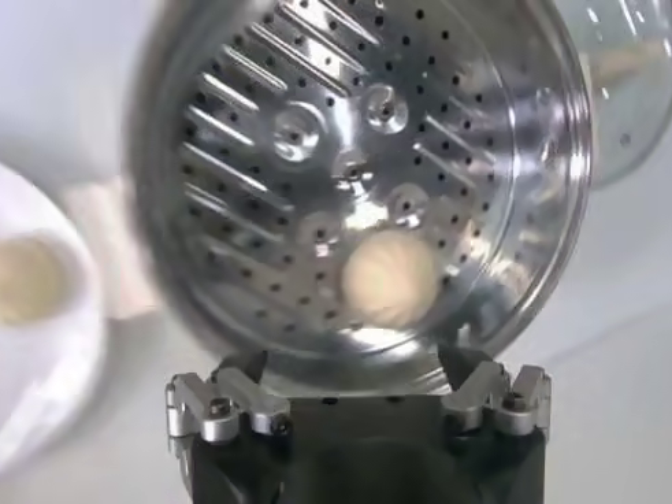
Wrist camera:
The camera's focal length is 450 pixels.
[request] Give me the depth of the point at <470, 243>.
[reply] 14.8 inches
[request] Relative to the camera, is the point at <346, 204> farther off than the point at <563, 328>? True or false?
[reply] false
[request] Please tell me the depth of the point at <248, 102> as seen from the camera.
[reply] 12.3 inches
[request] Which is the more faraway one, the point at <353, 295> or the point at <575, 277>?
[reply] the point at <575, 277>
